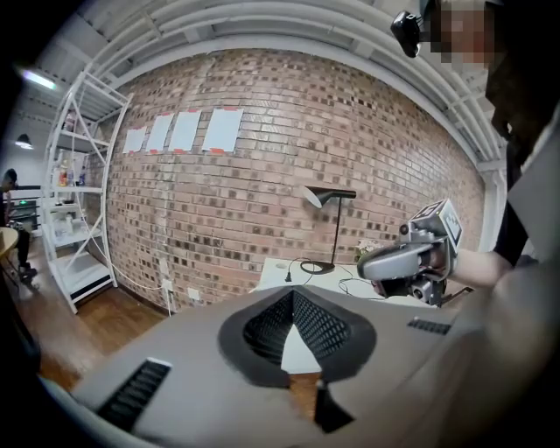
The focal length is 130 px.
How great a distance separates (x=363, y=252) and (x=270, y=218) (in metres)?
0.60

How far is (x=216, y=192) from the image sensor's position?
0.71 meters

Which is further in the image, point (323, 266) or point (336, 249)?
point (336, 249)

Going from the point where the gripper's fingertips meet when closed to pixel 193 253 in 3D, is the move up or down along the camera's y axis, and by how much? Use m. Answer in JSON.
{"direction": "down", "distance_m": 0.161}

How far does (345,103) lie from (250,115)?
2.135 ft

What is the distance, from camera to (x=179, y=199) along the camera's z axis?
27.01 inches

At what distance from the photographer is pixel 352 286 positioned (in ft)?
1.82

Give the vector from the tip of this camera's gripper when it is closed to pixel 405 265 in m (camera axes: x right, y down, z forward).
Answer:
(0.126, 0.000, 0.009)

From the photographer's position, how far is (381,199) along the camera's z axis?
797 mm

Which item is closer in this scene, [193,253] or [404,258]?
[404,258]

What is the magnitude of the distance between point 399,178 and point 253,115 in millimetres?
1099

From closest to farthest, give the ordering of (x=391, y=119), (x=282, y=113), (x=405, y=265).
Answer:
(x=405, y=265) → (x=282, y=113) → (x=391, y=119)

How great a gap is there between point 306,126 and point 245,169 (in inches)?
17.88

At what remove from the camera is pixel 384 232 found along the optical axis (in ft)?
2.71

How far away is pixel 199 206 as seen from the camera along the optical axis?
0.70m

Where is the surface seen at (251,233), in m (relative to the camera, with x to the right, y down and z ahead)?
(-0.221, 0.077, 0.749)

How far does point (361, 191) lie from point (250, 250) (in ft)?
2.58

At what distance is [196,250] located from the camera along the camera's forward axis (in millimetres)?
727

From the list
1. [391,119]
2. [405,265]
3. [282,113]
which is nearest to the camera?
[405,265]

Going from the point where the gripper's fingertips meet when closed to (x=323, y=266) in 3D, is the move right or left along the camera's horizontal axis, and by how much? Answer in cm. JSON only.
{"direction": "right", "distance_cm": 18.6}

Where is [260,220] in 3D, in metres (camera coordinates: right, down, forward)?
(-0.168, 0.000, 0.746)

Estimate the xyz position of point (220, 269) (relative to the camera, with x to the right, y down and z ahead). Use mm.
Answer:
(-436, 318, 754)

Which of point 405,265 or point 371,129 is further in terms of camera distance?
point 371,129

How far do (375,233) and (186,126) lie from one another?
1.48m

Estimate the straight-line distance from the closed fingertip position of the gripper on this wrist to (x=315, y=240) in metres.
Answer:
0.70

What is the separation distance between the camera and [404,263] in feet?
0.39

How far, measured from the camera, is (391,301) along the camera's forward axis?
0.43 meters
